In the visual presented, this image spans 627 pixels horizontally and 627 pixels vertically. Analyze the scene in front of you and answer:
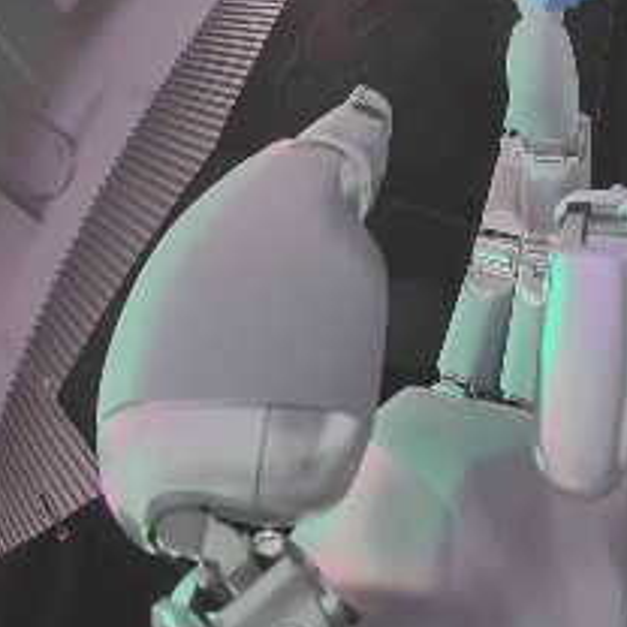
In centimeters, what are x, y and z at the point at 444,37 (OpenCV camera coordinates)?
(32.4, -56.3, 90.1)

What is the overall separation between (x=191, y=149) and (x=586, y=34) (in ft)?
3.860

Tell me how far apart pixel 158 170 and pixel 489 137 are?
1.041 metres

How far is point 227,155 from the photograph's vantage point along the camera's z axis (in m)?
1.149

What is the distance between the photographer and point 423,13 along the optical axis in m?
0.949

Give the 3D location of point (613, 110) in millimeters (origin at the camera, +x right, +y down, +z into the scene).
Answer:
(634, -321, 657)

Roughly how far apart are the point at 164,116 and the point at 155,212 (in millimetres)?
332

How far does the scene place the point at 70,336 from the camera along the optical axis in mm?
1295

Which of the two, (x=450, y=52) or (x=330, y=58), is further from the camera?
(x=330, y=58)

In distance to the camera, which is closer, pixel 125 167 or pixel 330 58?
pixel 330 58

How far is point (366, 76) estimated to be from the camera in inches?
38.35

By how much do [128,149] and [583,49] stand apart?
4.936ft

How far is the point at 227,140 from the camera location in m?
1.174

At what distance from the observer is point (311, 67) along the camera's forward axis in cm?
108.9

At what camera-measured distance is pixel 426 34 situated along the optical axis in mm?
929

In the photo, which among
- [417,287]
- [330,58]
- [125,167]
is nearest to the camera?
[417,287]

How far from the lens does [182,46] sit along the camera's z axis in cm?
150.4

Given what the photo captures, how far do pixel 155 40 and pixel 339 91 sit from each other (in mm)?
1098

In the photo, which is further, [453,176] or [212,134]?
[212,134]

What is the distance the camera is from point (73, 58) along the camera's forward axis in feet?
5.666

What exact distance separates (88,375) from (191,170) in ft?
1.818

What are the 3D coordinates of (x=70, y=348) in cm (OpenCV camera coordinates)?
(-78.7, 13.0, 128.0)

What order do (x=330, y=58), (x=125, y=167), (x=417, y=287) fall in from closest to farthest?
(x=417, y=287) → (x=330, y=58) → (x=125, y=167)
